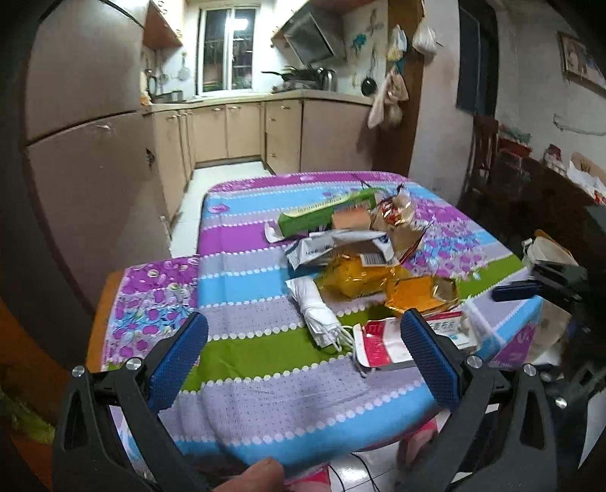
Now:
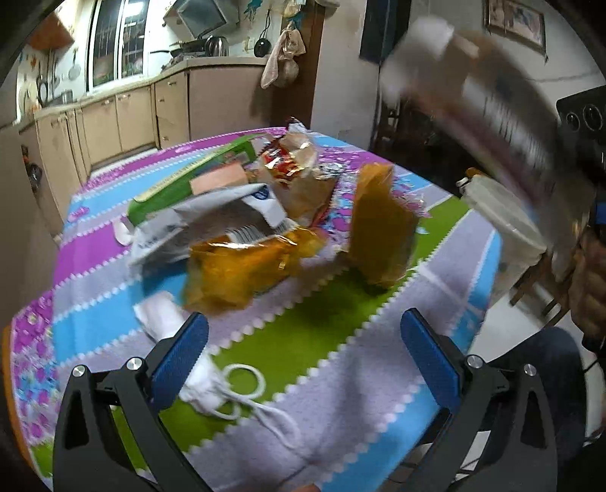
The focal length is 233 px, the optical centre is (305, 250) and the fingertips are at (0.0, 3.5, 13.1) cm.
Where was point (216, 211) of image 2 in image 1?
[356, 243]
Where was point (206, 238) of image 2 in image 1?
[345, 255]
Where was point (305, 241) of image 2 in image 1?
[398, 270]
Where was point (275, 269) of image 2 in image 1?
[377, 285]
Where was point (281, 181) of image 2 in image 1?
[390, 227]
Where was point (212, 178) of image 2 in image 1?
[348, 216]
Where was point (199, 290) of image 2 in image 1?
[333, 281]
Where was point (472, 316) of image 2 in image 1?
[495, 341]
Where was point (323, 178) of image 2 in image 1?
[416, 229]
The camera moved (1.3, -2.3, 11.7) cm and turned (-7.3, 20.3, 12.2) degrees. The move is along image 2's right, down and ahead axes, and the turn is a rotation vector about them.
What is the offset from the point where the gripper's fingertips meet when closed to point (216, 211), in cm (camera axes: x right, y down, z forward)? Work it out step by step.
In image 1: (356, 243)
Lens distortion: too large to triangulate
Depth ≈ 15.1 cm
Right of the camera ≈ -6.1 cm
Down from the camera ≈ -2.7 cm
From the fingertips = (right, down, depth) − fingertips = (-6.1, -2.7, 15.1) − (0.0, 3.5, 13.1) = (-6.1, -6.2, 2.0) cm
Is that point where the fingertips would close? no
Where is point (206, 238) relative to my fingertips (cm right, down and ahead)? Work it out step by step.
In image 1: (345, 255)
Lens distortion: too large to triangulate
Depth ≈ 14.8 cm
Right of the camera ≈ -6.7 cm
Down from the camera ≈ -0.8 cm
From the fingertips = (right, down, depth) − fingertips = (-6.7, -0.8, 14.8) − (0.0, 3.5, 13.1) = (-6.7, -4.3, 1.7) cm
Is that point where the fingertips would close? no
